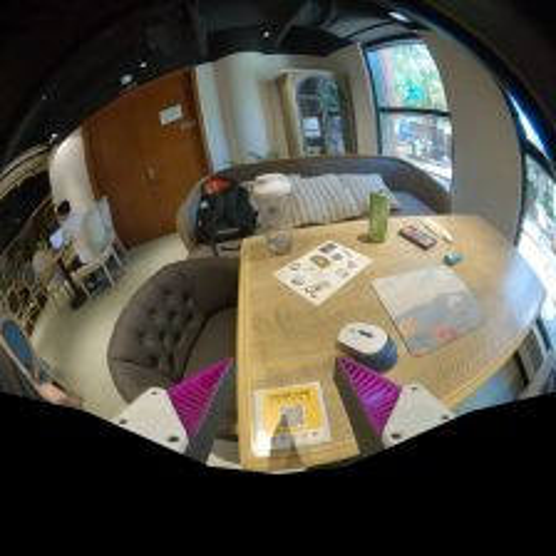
Question: Pixel (x=385, y=420) further away than the blue-grey mat?
Answer: no

Question: What's the range from the camera to the grey armchair? Measure in inches.
Answer: 27.5 inches

Question: Point to a sofa, then give the depth in inches.
Answer: (x=306, y=167), 59.8 inches

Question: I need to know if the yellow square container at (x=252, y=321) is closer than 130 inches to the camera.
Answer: can't see any yellow square container

Question: Is a green bottle in the frame?
Answer: yes

